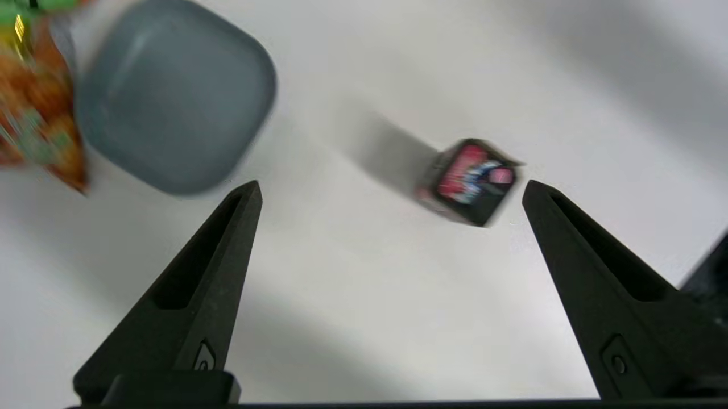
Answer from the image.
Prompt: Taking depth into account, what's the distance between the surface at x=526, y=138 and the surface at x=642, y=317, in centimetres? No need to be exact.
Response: 25

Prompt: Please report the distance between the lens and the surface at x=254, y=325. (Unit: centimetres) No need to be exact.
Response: 30

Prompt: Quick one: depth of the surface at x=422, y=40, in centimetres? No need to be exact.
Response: 30

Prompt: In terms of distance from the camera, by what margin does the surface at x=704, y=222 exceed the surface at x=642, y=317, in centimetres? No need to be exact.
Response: 23

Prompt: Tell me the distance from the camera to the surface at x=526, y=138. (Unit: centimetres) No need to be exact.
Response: 30

